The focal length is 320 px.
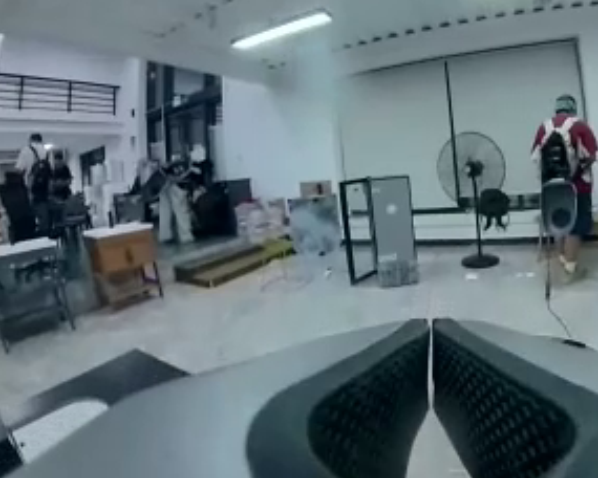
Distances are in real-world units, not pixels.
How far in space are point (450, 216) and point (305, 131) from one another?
99.12 inches

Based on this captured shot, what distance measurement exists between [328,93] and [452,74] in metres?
1.830

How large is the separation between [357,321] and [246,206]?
2933mm

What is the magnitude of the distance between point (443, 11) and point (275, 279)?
3.585 metres

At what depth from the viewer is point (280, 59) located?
4.525 m

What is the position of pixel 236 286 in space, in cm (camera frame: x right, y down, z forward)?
(-68.1, 51.0, 370.1)

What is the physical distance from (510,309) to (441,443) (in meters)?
1.300

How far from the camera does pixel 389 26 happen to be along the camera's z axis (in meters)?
3.191

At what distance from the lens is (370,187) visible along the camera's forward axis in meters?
2.763

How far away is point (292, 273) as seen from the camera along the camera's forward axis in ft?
12.546

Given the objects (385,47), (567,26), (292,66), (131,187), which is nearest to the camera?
(567,26)

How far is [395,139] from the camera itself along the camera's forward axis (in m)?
4.061

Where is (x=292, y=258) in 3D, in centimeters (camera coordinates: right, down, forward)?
(-8.4, 26.1, 440.4)

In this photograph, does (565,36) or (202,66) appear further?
(202,66)

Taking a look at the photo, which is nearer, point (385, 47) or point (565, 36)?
point (565, 36)

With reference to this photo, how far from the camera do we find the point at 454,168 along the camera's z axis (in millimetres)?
2943

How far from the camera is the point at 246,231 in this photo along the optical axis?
4.925 m

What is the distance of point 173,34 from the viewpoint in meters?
3.378

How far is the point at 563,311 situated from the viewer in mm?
1739

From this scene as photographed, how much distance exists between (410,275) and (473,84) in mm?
2548

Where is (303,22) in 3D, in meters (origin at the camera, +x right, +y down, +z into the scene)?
(-0.089, -1.882, 2.483)

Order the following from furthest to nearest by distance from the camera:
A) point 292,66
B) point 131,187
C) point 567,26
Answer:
point 131,187
point 292,66
point 567,26

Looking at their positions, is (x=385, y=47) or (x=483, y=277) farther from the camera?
(x=385, y=47)
